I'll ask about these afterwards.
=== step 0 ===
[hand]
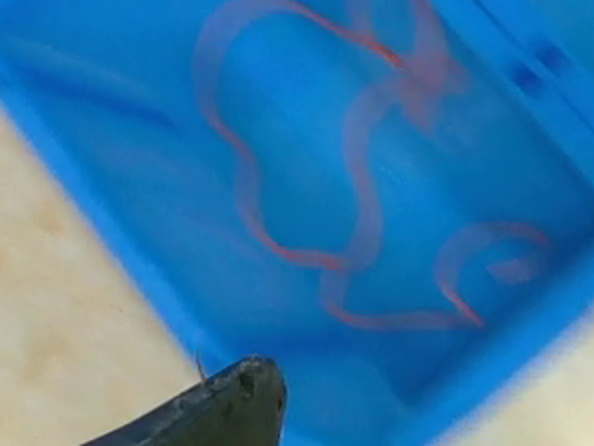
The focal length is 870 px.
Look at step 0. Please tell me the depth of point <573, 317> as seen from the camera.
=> Roughly 30.9 centimeters
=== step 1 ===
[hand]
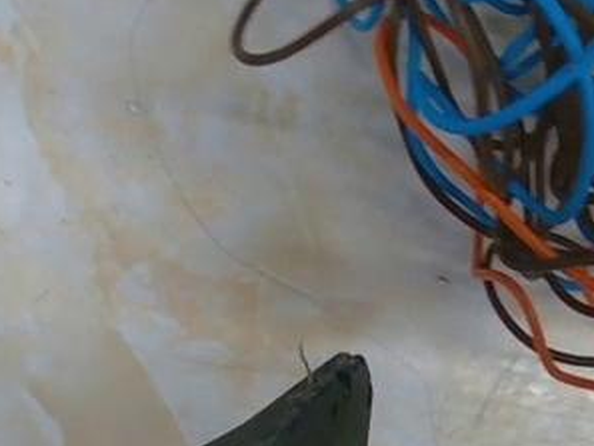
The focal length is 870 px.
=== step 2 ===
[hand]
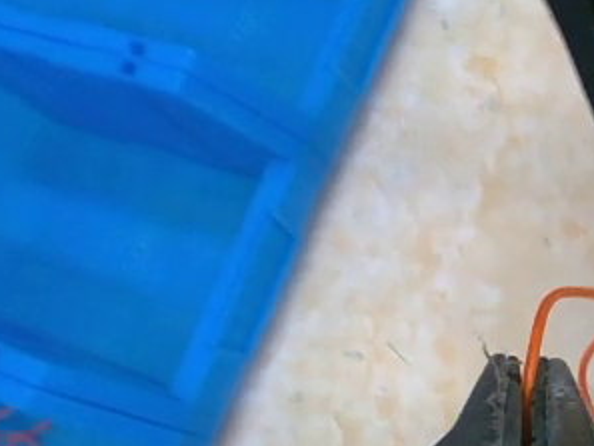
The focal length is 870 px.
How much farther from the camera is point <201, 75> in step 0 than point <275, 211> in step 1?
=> 25.9 centimeters
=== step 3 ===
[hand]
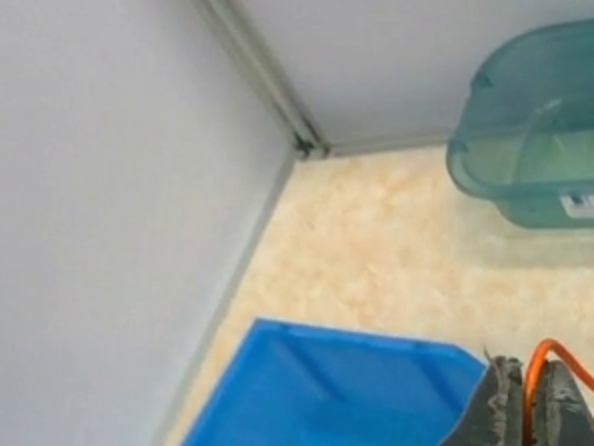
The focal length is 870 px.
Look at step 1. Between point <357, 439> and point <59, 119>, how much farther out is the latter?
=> Roughly 4.6 centimeters
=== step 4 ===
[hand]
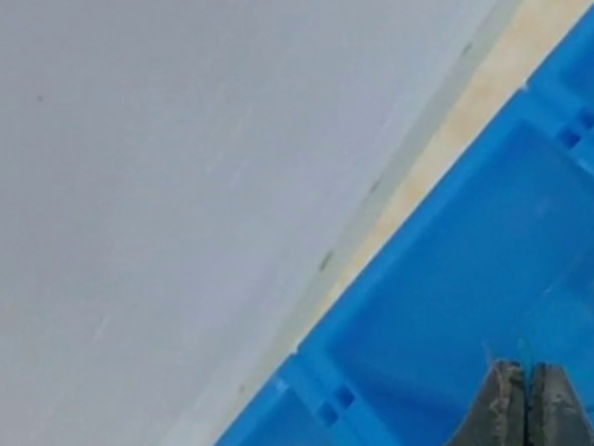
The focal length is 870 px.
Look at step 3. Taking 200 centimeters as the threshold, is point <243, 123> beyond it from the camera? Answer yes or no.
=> No
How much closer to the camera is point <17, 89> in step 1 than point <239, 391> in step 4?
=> 39.2 centimeters
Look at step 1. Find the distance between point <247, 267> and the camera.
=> Roughly 18.5 centimeters
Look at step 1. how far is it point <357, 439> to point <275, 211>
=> Roughly 5.7 centimeters
